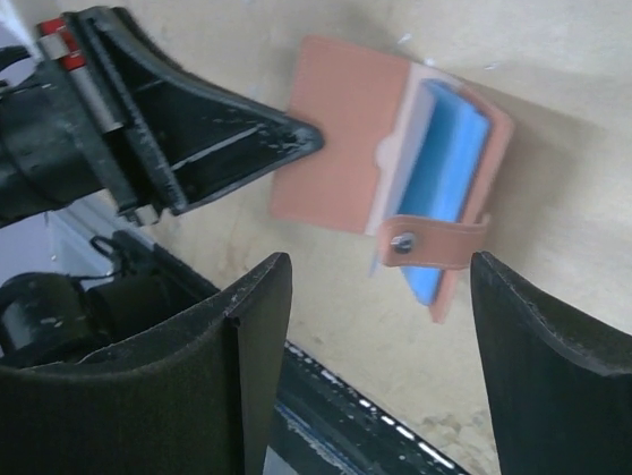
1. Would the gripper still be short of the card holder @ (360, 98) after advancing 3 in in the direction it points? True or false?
true
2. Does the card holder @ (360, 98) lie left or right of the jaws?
left
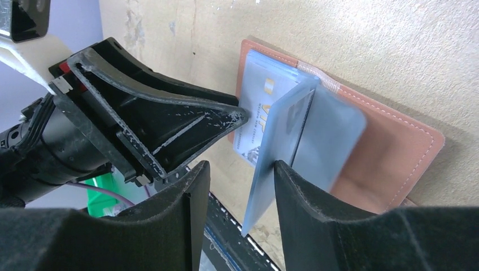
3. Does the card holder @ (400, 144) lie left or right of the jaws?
right
